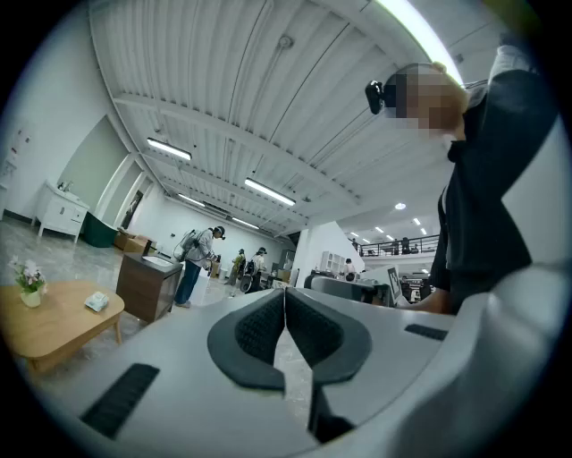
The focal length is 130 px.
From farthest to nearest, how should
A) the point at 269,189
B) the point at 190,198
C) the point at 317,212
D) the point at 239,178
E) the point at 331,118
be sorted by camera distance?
the point at 190,198, the point at 317,212, the point at 239,178, the point at 269,189, the point at 331,118

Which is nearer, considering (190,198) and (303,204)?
(303,204)

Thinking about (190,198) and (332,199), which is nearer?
(332,199)

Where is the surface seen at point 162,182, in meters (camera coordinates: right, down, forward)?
(-4.529, -1.518, 3.898)

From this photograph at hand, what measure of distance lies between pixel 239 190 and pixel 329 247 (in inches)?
144.14

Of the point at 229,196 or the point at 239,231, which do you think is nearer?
the point at 229,196

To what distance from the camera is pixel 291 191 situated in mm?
3174

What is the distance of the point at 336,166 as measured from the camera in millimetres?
2081

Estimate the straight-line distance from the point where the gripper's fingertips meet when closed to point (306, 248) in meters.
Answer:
3.857

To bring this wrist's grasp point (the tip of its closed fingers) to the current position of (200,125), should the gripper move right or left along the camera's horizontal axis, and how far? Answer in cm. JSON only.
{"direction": "left", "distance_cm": 127.2}

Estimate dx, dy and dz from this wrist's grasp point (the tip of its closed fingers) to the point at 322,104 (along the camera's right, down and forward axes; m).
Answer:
(0.430, -1.412, 1.107)

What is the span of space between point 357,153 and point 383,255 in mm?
5727

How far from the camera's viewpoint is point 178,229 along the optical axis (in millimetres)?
4543

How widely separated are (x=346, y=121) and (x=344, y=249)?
485.0 centimetres

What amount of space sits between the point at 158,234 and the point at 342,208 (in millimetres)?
6464

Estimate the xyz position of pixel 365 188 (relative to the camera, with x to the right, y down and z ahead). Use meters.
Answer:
(1.558, -0.663, 2.321)

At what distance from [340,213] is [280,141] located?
2.067 m

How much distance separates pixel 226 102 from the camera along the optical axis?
1389 millimetres

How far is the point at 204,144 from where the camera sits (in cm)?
223.3

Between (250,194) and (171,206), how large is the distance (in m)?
3.689

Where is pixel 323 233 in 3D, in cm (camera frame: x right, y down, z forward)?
(144.9, 40.2, 475.0)

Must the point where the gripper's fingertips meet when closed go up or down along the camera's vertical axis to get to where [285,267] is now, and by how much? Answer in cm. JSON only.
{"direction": "down", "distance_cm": 168.2}

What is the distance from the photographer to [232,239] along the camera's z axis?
520.6cm

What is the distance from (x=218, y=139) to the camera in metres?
2.069

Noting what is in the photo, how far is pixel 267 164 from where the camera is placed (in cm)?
246.4

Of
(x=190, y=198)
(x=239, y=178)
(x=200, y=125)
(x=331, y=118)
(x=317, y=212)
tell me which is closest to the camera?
(x=331, y=118)

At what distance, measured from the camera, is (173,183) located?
4112 mm
